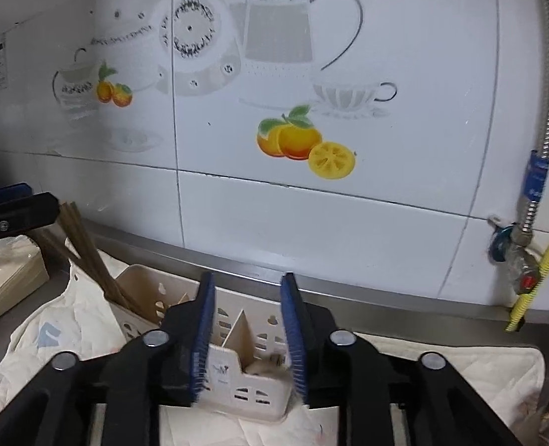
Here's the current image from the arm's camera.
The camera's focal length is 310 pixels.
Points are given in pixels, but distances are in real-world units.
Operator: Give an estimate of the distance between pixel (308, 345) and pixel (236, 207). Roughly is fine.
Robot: approximately 27 centimetres
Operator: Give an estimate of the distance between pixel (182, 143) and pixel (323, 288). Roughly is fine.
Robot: approximately 23 centimetres
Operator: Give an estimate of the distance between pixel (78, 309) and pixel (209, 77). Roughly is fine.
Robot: approximately 39 centimetres
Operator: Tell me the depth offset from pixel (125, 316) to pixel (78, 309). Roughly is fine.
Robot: approximately 13 centimetres
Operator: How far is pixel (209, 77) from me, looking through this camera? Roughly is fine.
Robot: approximately 28 centimetres
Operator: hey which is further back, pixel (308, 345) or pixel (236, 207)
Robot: pixel (236, 207)
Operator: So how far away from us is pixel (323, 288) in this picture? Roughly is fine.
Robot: approximately 34 centimetres
